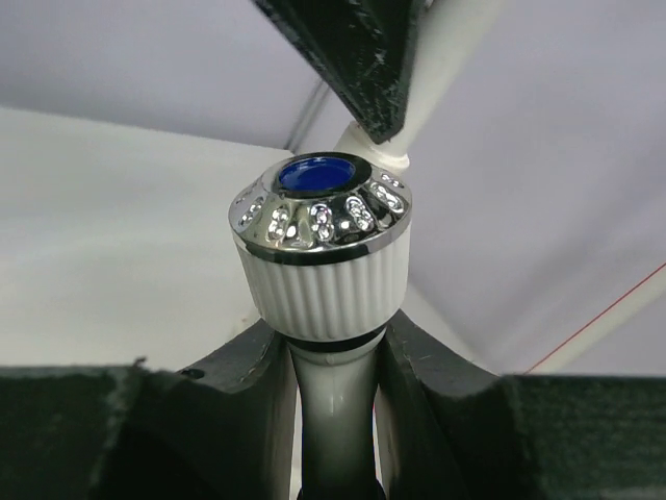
Tell me how far into the scene the spot at [508, 244] sits, measured from the camera. In centimeters, please. Digits only. Answer: 71.0
distance from the spot at [617, 307] to the spot at [40, 19] (centimeters)? Digits only. Answer: 94.3
From the spot at [519, 235], how far is the spot at [453, 154] (centimeters)? Digits only. Answer: 19.5
Give me the depth of the spot at [617, 307]. In centimeters, please. Digits only. Answer: 61.0
